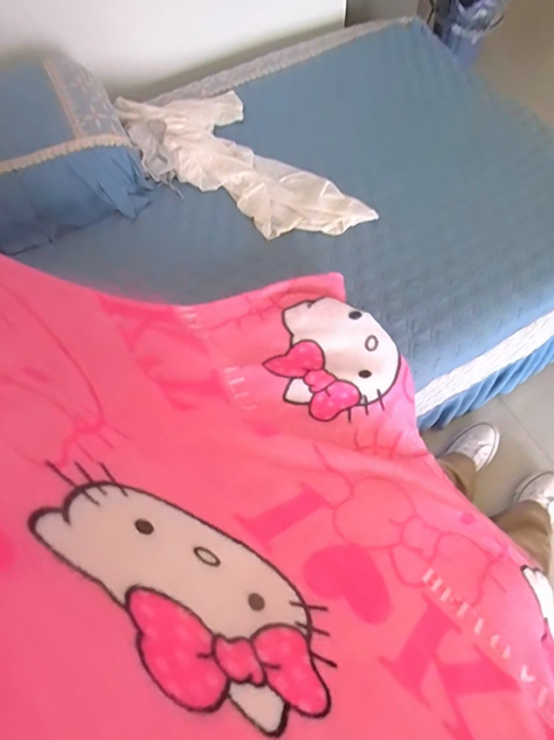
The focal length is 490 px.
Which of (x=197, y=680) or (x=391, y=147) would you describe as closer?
(x=197, y=680)

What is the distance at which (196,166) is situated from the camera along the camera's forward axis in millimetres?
1008

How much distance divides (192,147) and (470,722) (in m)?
1.064

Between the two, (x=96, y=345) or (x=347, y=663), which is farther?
(x=96, y=345)

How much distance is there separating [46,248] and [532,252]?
3.153ft

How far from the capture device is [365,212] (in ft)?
3.127

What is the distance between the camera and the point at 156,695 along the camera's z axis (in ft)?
0.793

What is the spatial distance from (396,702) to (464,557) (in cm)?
25.4

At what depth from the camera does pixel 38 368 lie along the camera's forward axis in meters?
0.453

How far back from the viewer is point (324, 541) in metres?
0.531

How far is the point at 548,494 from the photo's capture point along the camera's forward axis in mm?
1033

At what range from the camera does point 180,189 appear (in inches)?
40.73

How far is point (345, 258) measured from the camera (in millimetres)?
924

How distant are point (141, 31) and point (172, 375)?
1.098 m

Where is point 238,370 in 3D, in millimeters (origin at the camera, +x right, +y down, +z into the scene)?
(-57, 1, 732)

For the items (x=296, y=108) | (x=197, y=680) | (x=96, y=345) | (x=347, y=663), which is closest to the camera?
(x=197, y=680)

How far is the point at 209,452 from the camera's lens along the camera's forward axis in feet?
1.829

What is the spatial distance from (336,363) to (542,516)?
539 millimetres

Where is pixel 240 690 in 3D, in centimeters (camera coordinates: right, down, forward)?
(-2.3, 20.3, 30.8)

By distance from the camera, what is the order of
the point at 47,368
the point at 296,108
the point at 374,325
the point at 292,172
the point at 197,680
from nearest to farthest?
1. the point at 197,680
2. the point at 47,368
3. the point at 374,325
4. the point at 292,172
5. the point at 296,108

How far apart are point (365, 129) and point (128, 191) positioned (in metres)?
0.557

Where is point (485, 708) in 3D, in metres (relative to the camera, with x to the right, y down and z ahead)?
(0.191, 0.311, 0.448)

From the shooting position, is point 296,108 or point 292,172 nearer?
point 292,172
